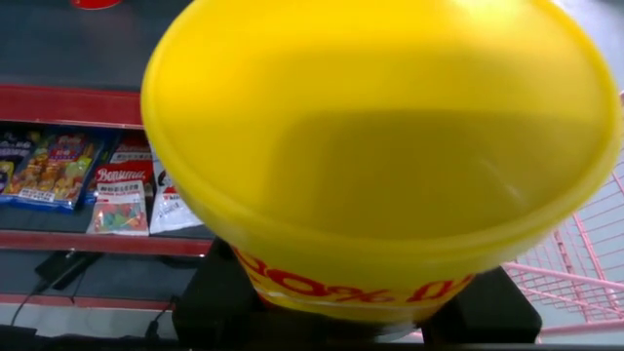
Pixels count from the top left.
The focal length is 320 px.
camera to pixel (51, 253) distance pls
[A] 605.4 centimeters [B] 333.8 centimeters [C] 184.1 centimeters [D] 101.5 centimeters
[D]
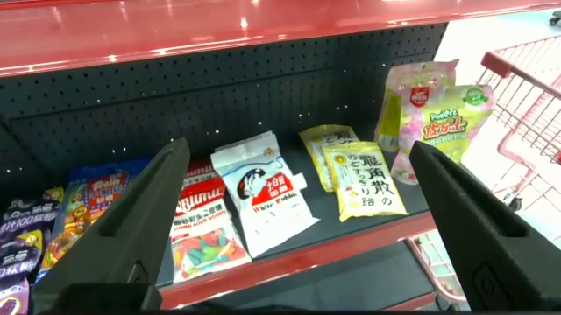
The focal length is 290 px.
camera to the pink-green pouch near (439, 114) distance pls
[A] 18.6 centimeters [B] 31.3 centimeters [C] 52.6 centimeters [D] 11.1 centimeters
[C]
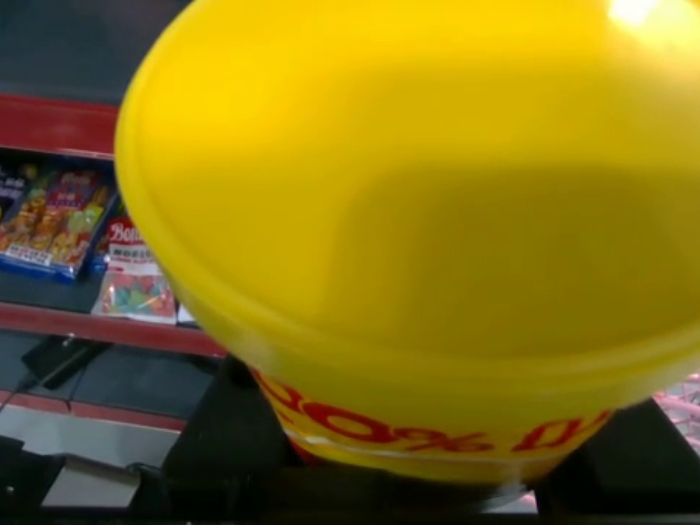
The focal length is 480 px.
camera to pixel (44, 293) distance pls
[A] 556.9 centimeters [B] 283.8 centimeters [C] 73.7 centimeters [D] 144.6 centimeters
[C]
